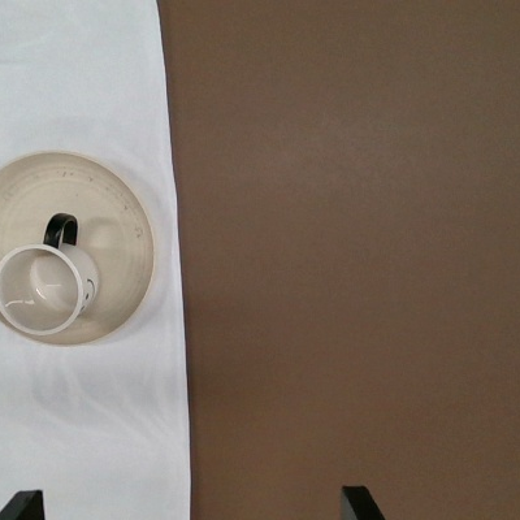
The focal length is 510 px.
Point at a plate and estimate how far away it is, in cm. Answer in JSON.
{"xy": [43, 185], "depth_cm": 58.4}
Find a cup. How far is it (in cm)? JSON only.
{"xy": [46, 282], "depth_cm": 60.6}
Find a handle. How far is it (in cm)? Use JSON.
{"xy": [63, 228], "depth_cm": 53.3}
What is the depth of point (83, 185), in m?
0.582
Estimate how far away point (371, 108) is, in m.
0.562
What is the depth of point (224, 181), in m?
0.584
